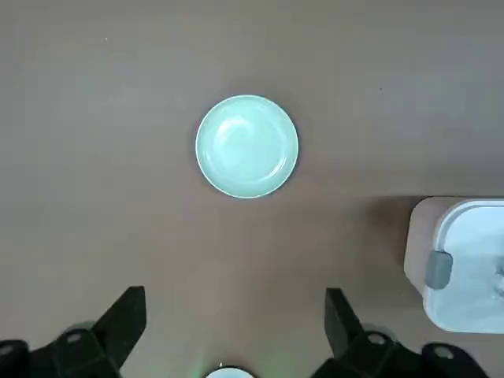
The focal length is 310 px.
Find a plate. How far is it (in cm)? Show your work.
Position in the image: (246, 146)
Opposite edges: (195, 147), (298, 147)
Size in pixels = 298 - 195 = 103 px
Real size ≈ 20.1 cm
Distance = focal length * real size / size in pixels = 310 * 20.1 / 103 = 60.5 cm
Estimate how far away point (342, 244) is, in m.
0.658
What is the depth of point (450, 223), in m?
0.495
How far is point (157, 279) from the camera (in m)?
0.675
